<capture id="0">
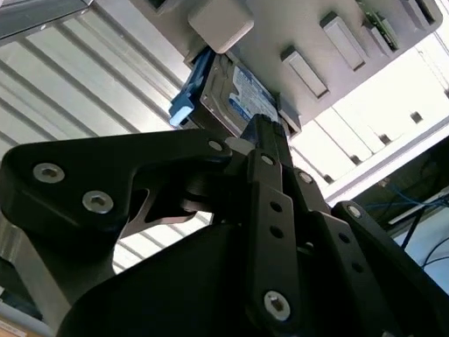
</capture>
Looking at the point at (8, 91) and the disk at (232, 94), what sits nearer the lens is the disk at (232, 94).
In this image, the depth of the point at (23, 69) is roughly 36.7 centimetres.
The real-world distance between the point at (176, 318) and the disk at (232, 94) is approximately 20.6 centimetres.
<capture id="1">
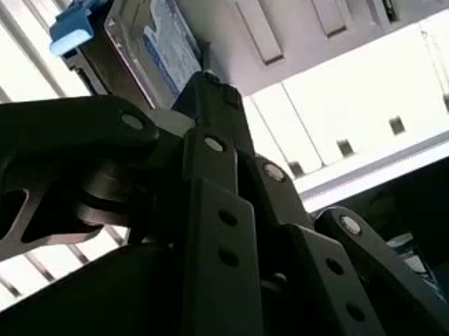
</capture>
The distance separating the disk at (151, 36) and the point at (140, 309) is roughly 19.0 centimetres.
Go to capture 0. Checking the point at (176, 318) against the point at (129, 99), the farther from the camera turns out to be the point at (129, 99).
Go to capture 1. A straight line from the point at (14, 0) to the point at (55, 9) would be 2.7 centimetres long.
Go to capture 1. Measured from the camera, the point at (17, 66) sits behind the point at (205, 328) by 29.5 centimetres.
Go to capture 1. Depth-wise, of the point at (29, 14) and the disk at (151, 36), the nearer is the disk at (151, 36).
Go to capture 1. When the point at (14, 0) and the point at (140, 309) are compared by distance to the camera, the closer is the point at (140, 309).
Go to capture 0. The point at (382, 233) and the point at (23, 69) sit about 38.9 centimetres from each other.
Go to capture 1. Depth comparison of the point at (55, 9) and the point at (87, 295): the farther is the point at (55, 9).
